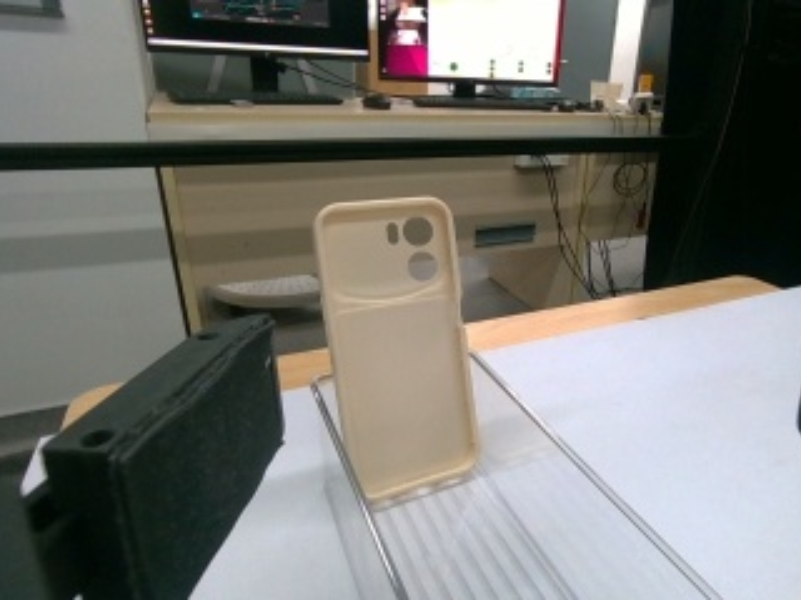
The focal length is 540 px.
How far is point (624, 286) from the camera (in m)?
2.07
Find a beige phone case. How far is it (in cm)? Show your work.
Pixel: (396, 348)
Opposite edges: (381, 201), (413, 489)
Size in pixels = √((413 − 381)² + (489 − 201)²) = 290 px
True size ≈ 17.1 cm
Depth = focal length × true size / size in pixels = 540 × 17.1 / 290 = 31.8 cm
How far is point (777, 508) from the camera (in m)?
0.33
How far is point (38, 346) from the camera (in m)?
1.23
